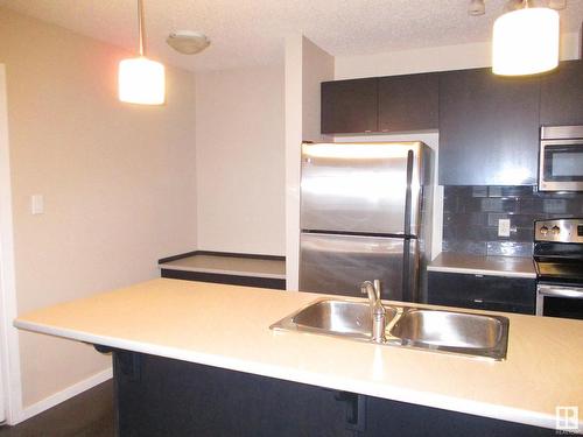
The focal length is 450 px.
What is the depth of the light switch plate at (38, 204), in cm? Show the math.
Edges: (37, 194), (37, 214)
True size ≈ 12.6 cm
Size in pixels = 214 - 194 = 20 px
Distance = focal length · true size / size in pixels = 450 · 12.6 / 20 = 283.5 cm
